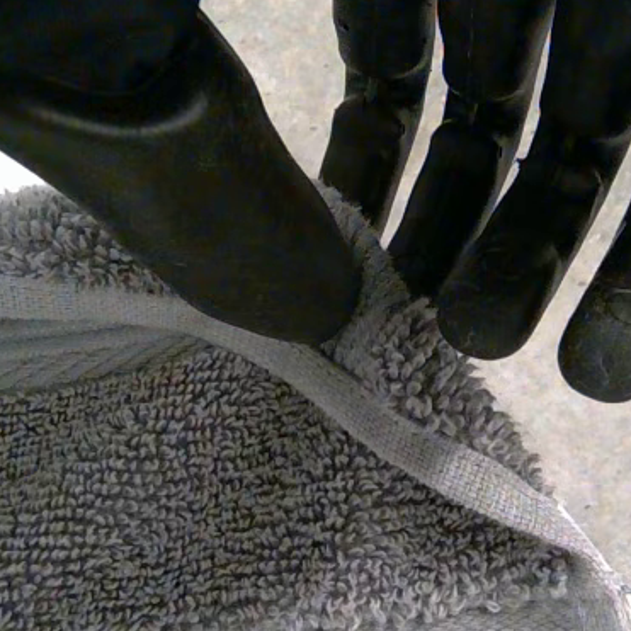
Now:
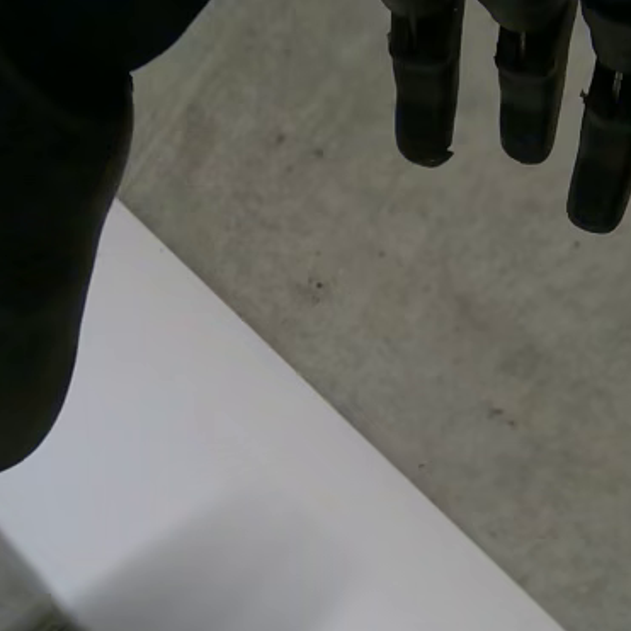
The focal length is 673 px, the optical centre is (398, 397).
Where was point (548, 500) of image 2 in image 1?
out of view
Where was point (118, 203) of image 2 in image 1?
hidden
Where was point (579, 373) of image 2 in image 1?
out of view
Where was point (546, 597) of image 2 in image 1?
out of view
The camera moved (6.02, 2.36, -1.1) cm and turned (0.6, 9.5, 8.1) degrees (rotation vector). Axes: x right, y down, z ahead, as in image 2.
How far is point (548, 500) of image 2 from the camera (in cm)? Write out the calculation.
Match in image 1: out of view, so can't triangulate
Depth ≈ 62.2 cm
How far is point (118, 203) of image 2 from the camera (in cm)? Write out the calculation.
Match in image 1: hidden, so can't triangulate
Depth ≈ 64.6 cm
